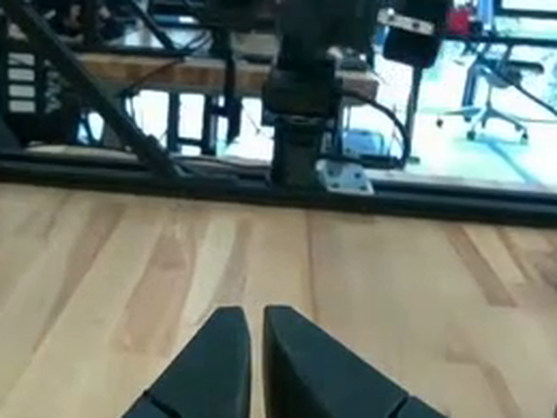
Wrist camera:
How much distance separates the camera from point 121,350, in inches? That's 18in.
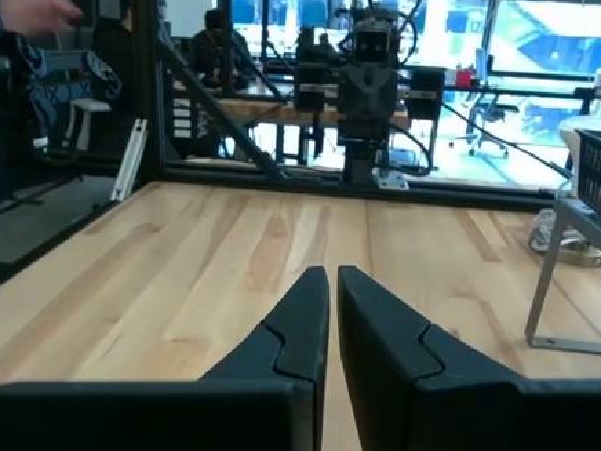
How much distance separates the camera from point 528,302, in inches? That's 19in.
